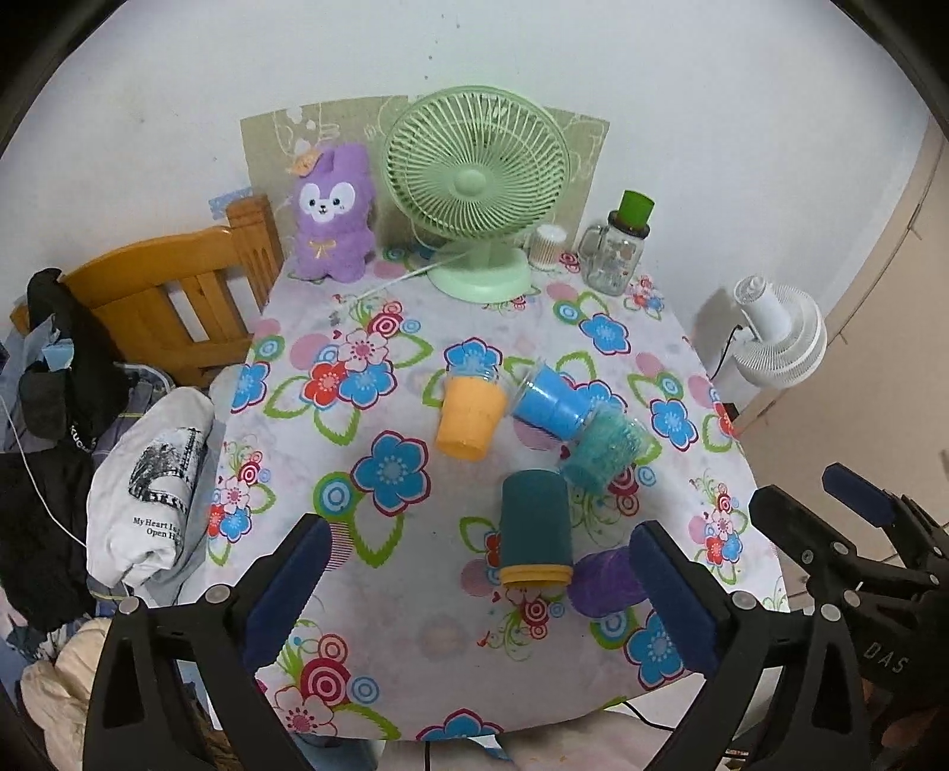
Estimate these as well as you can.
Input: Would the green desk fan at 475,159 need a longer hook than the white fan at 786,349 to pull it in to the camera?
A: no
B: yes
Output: A
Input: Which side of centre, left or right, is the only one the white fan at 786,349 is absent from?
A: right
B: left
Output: B
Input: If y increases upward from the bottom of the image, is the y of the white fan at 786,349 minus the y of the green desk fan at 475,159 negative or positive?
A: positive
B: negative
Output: B
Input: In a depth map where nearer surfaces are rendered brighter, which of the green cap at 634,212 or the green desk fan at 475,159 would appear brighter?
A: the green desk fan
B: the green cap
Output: A
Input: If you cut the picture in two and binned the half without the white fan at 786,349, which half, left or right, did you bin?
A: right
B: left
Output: B
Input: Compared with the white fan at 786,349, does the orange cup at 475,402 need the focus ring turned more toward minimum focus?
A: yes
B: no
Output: A
